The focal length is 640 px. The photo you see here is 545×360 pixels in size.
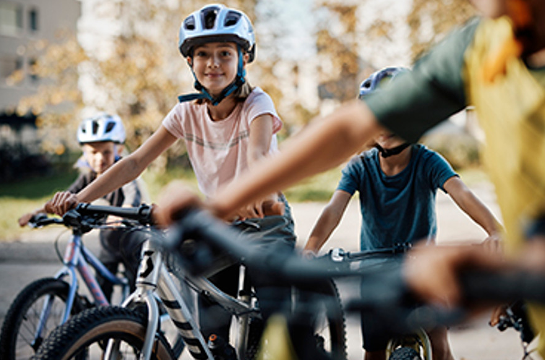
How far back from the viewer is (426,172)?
3229 mm

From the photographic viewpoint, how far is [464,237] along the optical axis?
953 centimetres

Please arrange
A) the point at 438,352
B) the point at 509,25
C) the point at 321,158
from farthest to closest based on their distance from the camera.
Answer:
the point at 438,352
the point at 321,158
the point at 509,25

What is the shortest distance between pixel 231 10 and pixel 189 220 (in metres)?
2.15

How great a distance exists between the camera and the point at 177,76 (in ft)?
54.5

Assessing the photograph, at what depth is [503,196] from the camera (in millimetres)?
1316

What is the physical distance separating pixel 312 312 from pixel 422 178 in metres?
1.97

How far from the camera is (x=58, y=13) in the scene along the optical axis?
4051 cm

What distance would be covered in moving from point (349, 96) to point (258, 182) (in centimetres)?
1824

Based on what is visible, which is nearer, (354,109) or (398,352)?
(354,109)

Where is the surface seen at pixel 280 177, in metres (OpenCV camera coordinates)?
(0.02, 0.00, 1.45)

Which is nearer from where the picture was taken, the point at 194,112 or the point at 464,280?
the point at 464,280

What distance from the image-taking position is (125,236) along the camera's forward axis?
12.5 feet

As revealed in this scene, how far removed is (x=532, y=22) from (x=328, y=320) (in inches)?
31.7

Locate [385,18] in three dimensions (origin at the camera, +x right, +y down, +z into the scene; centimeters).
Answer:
(328, -470, 1863)

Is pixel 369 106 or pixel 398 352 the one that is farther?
pixel 398 352

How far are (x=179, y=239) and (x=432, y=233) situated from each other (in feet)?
6.99

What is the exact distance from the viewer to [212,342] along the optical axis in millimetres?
2986

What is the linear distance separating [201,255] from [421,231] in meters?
2.02

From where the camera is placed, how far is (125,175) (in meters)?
3.01

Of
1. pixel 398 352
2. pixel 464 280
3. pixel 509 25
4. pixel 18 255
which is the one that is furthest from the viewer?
pixel 18 255

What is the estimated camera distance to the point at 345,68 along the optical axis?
19.0m

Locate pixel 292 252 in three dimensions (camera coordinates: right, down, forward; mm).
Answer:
(44, 159, 1410)
